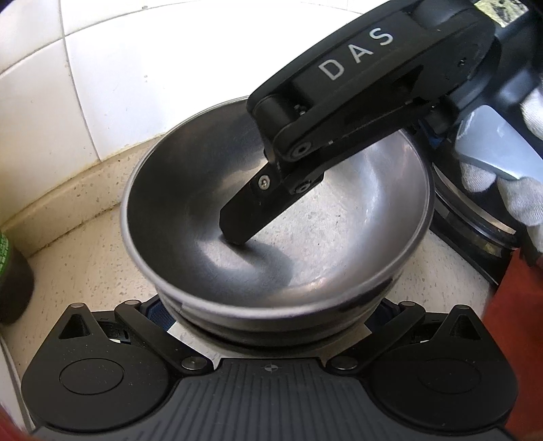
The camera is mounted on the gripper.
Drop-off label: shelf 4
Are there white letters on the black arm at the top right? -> Yes, there are white letters on the black arm.
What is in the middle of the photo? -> a stack of grey bowls
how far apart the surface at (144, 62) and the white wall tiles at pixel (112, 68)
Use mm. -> 30 mm
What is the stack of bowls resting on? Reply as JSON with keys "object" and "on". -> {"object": "stack of bowls", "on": "speckled countertop"}
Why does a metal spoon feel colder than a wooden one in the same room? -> Metal conducts heat away from your hand faster than wood does.
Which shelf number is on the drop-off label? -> shelf 4
